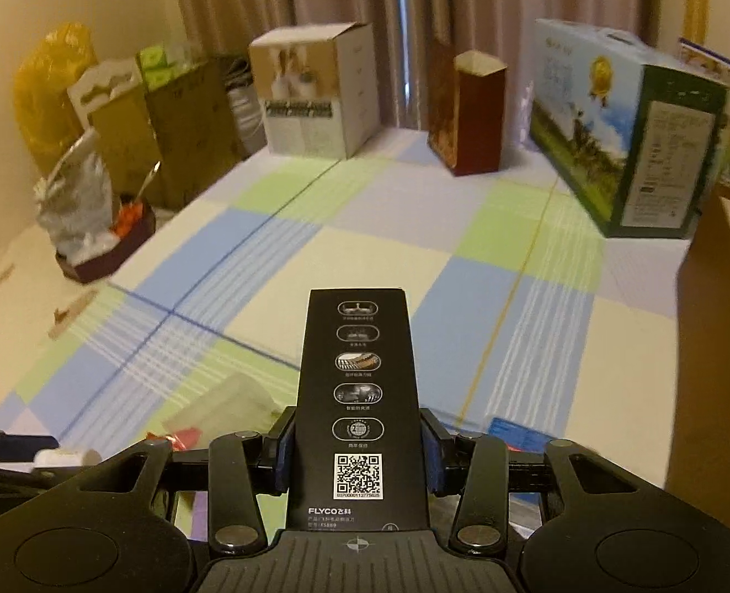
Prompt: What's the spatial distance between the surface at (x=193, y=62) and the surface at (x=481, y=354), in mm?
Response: 1335

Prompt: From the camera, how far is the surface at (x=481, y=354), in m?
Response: 0.308

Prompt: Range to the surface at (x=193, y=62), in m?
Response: 1.128

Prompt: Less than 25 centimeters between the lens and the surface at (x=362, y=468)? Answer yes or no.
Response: Yes.

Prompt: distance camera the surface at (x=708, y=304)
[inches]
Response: 9.3

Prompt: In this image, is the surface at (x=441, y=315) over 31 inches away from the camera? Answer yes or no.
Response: No.

